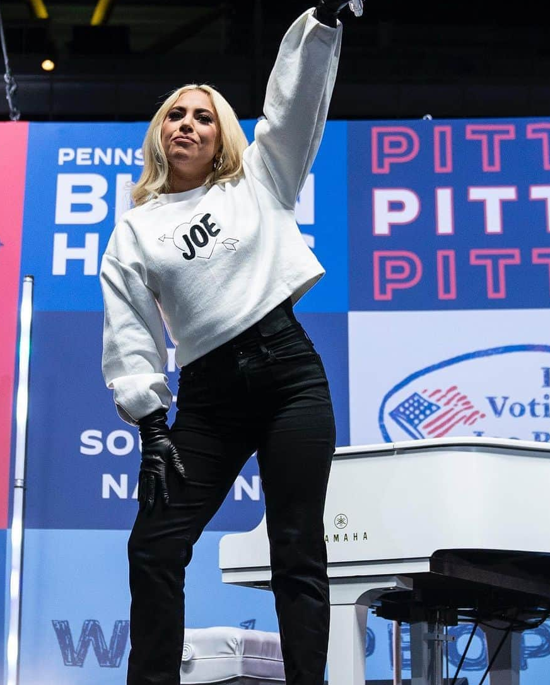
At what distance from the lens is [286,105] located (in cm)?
175

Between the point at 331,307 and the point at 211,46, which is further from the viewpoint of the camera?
the point at 211,46

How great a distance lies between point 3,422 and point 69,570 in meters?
0.66

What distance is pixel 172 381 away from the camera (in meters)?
4.74

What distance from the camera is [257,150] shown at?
183 centimetres

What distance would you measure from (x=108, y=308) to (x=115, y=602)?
3.01 metres

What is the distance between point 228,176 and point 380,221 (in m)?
3.10

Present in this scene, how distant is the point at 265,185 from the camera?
5.93 feet

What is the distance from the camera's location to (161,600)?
5.35ft

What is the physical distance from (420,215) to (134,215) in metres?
3.20

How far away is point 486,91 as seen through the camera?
585cm

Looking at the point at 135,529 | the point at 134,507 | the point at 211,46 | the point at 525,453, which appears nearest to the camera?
the point at 135,529

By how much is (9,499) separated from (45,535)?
21 cm

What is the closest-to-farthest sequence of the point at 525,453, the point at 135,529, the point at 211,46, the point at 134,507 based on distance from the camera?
the point at 135,529, the point at 525,453, the point at 134,507, the point at 211,46

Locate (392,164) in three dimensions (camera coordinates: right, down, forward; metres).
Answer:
(0.51, -0.77, 4.96)

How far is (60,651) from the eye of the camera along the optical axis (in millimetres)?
4484

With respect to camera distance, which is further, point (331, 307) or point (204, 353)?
point (331, 307)

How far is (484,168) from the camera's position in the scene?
4.94 m

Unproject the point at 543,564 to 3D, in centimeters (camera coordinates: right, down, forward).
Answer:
(71, 59, 301)

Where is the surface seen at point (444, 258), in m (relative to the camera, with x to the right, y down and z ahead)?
(0.71, -0.35, 4.82)

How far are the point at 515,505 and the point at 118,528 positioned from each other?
2.27 metres

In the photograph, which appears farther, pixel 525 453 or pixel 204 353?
pixel 525 453

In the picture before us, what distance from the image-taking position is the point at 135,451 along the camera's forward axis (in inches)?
184
